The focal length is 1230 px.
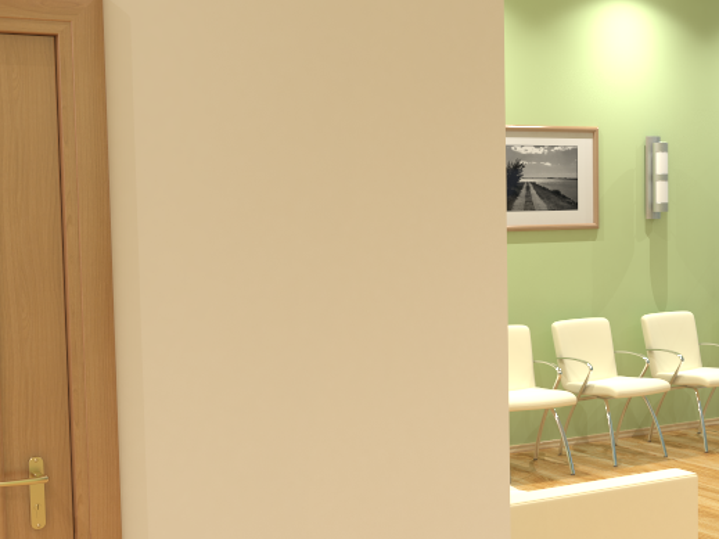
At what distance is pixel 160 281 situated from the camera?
275cm

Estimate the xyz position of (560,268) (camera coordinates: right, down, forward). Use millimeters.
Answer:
(1365, -9, 8279)

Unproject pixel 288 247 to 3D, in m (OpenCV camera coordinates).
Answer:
(-0.16, -0.05, 2.89)

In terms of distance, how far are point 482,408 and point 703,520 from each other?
3.58 m

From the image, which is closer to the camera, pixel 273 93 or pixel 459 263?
pixel 273 93

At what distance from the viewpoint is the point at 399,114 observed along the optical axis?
3012mm

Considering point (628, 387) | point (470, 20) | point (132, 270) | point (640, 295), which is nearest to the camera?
point (132, 270)

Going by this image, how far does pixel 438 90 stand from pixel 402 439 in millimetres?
873

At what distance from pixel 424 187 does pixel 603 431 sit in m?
5.82

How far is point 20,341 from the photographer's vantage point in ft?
8.62

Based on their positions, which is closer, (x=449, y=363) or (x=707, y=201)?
(x=449, y=363)

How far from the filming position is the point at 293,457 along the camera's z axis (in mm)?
2913

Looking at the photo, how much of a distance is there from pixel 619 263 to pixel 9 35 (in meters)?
6.45

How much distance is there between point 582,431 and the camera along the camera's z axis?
27.6 feet

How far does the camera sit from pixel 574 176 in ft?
27.2

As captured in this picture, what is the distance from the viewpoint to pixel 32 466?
8.67 feet

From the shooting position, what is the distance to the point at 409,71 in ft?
9.91

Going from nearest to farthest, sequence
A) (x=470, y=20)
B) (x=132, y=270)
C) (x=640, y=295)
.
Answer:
(x=132, y=270)
(x=470, y=20)
(x=640, y=295)

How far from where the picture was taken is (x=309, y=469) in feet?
9.63

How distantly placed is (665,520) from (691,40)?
5521 millimetres

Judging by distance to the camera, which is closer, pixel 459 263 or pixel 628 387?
pixel 459 263

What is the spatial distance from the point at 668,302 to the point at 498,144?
5911 mm

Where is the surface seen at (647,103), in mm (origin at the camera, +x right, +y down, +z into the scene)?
(2029, -1170, 8577)
